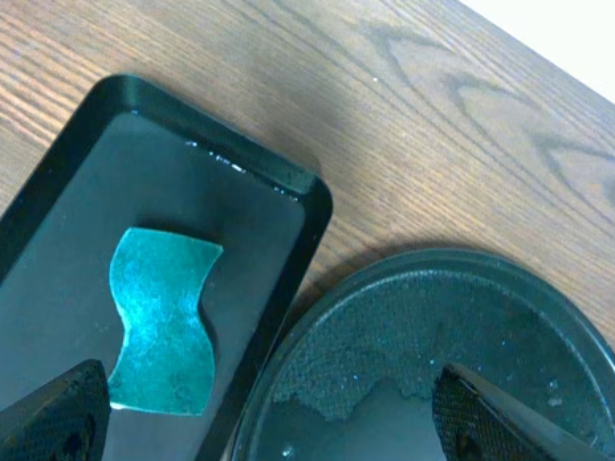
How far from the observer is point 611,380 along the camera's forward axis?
395 millimetres

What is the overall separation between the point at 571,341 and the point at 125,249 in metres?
0.38

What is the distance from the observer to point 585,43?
0.45 metres

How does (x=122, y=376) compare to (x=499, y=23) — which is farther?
(x=499, y=23)

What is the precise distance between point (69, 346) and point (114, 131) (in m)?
0.16

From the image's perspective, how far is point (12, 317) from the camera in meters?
0.27

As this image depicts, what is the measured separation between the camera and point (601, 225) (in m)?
0.45

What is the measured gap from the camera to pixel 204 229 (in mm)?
322

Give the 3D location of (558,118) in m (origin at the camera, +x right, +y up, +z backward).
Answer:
(0.257, 0.115, -0.463)

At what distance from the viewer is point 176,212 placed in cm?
31.8

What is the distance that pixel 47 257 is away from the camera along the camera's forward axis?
0.28 meters

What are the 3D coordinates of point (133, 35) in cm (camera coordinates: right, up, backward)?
(-14.2, 15.9, -33.7)

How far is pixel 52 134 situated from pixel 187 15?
0.495 ft

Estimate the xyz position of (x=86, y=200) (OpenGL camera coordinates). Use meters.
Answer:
(-0.160, 0.022, -0.298)

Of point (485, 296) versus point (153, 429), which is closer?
point (153, 429)

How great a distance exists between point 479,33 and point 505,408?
46.6 cm

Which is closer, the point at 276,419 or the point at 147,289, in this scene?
the point at 147,289

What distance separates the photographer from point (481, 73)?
44.4 centimetres

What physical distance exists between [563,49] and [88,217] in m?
0.48

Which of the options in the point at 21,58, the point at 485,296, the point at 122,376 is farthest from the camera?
the point at 485,296

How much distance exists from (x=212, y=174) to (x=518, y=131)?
1.010ft

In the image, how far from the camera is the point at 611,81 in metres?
0.47

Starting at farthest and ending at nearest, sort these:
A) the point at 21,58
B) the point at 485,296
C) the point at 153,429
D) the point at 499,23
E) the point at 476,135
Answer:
the point at 499,23 → the point at 476,135 → the point at 485,296 → the point at 21,58 → the point at 153,429
